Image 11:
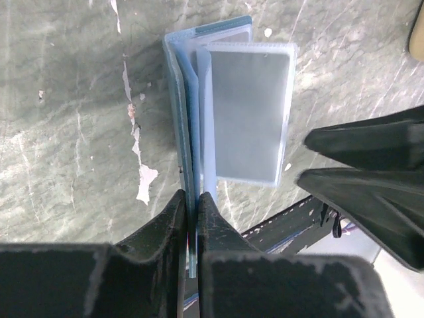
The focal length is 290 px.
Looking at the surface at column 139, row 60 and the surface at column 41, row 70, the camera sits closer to the surface at column 41, row 70.
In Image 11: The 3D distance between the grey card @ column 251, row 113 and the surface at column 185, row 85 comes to 2.4 inches.
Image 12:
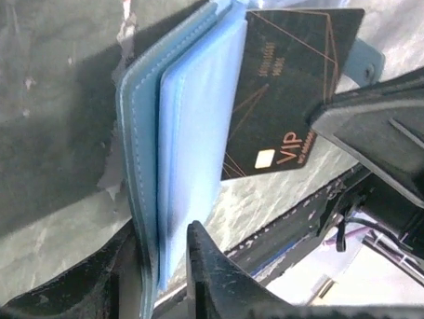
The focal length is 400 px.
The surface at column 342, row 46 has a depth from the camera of 6.8 inches.
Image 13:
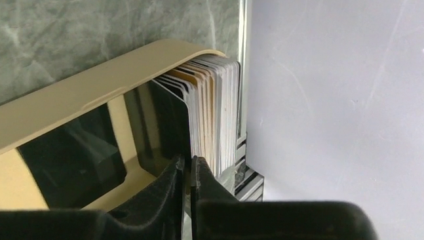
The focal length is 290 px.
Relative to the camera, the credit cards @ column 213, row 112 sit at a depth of 6.7 inches.
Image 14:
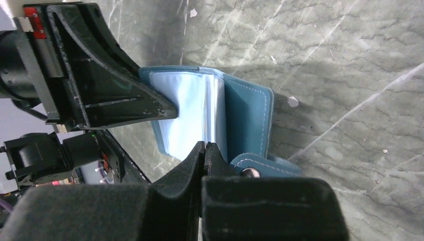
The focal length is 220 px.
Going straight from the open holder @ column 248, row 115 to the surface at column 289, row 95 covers 1.2 inches.
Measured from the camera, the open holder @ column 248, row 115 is 6.1 inches away.
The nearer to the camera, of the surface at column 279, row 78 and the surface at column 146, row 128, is the surface at column 279, row 78.
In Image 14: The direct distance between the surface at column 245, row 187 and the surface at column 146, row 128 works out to 11.5 inches.
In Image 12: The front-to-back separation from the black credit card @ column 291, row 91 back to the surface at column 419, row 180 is 1.4 inches.
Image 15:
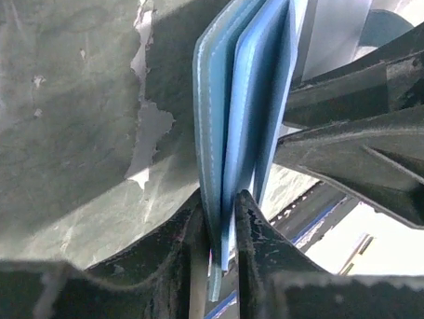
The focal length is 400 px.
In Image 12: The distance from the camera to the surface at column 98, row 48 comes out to 4.6 inches.
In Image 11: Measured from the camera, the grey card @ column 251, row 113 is 6.6 inches away.
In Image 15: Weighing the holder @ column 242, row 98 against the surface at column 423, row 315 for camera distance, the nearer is the surface at column 423, row 315.
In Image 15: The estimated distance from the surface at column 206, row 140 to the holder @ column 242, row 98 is 0.6 inches.
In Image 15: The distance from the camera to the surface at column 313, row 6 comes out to 6.3 inches.
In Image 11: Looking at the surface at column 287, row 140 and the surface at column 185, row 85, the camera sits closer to the surface at column 185, row 85.
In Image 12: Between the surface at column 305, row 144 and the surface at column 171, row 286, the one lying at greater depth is the surface at column 171, row 286.
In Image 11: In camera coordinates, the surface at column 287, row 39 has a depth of 9.4 inches.
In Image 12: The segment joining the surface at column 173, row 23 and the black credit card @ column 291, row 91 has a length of 2.7 inches.
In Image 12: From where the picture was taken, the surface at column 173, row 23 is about 5.3 inches away.
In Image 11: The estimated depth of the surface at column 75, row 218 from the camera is 8.0 inches.
